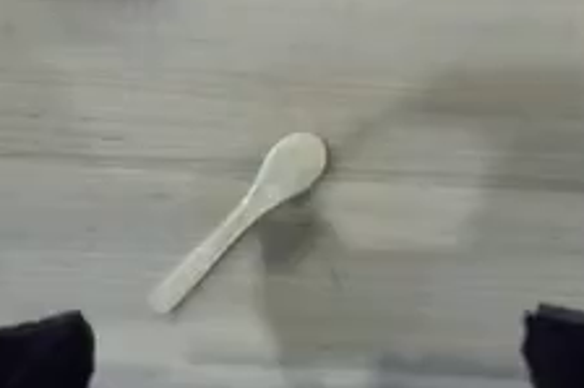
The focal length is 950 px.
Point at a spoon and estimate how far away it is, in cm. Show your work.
Pixel: (293, 170)
Opposite edges: (151, 307), (319, 140)
Span in the image = sqrt((319 - 151)^2 + (307 - 140)^2) = 237 px
Physical span ≈ 11.0 cm
Distance = focal length * physical span / span in the image = 950 * 11.0 / 237 = 44.1 cm
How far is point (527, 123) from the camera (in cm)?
43.0
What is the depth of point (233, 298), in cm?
44.6
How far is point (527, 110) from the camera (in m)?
0.429
